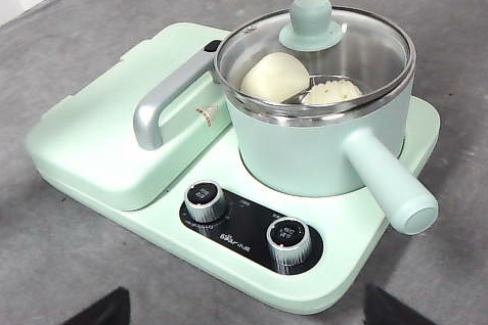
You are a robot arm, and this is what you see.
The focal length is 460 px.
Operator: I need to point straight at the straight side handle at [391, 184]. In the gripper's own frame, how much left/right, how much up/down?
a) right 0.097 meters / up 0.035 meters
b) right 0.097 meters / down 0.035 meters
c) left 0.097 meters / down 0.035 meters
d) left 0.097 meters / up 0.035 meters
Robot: b
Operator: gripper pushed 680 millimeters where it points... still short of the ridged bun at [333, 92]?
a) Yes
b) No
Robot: b
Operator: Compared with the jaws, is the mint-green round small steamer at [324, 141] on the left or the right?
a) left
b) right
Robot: b
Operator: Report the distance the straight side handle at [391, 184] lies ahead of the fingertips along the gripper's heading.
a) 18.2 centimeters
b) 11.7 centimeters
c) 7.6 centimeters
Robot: a
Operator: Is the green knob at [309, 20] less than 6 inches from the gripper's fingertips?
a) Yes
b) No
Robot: b
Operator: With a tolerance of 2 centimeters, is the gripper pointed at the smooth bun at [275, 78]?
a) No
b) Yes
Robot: a
